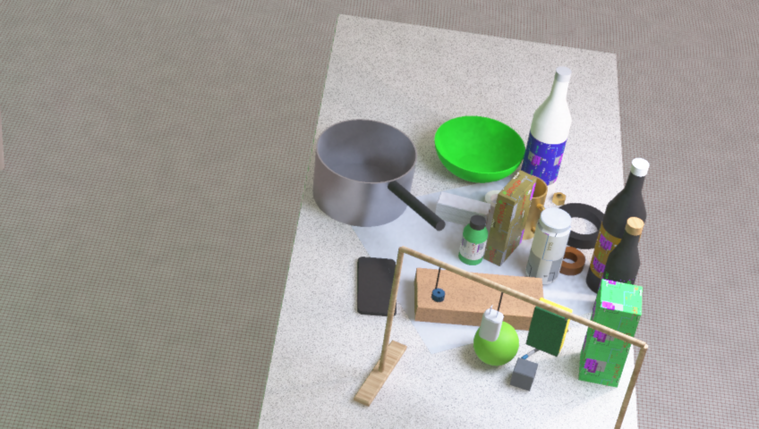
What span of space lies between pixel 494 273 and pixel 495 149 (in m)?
0.365

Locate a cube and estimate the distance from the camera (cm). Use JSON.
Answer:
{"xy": [524, 374], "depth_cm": 263.4}

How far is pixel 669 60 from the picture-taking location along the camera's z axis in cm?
489.5

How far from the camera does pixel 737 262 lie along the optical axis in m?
4.177

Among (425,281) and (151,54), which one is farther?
(151,54)

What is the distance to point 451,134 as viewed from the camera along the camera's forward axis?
313.3 centimetres

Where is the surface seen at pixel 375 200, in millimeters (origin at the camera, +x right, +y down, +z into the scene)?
(-8, -27, 2889)

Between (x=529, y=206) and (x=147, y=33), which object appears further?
(x=147, y=33)

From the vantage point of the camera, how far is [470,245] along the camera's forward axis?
2852 millimetres

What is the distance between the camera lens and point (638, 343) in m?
2.336

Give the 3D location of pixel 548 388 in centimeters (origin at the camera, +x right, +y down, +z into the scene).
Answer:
(30.1, 31.1, 266.6)

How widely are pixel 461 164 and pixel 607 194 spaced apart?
1.012 ft

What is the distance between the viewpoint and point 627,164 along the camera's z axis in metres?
4.453

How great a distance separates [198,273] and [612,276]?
147.4 cm

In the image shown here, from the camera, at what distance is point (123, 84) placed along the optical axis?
4.467 meters

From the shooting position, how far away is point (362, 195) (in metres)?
2.876

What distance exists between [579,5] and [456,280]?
2.493m

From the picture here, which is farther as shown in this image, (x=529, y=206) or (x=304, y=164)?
(x=304, y=164)
